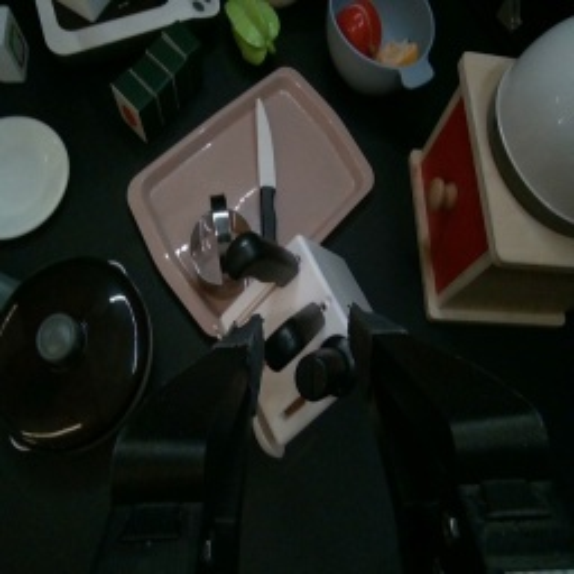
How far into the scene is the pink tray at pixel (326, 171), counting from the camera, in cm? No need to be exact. 36
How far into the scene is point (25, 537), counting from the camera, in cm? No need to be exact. 23
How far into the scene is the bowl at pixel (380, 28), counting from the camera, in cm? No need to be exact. 36
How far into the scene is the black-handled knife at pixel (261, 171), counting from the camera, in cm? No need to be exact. 34
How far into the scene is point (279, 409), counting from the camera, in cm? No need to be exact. 21
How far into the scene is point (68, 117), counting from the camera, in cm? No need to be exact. 34
